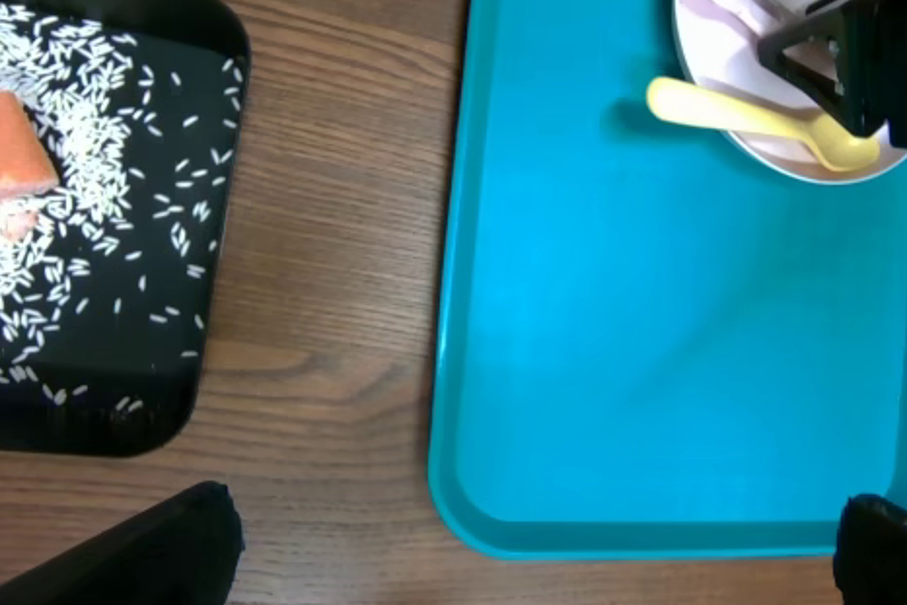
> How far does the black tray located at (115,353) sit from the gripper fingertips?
256 mm.
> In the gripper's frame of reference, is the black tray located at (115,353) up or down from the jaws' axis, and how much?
71 mm down.
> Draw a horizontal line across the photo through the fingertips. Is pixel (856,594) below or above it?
Below.
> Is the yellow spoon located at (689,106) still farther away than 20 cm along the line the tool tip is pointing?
Yes.
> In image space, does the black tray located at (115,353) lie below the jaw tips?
No.
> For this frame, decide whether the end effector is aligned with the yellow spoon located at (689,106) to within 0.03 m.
No.
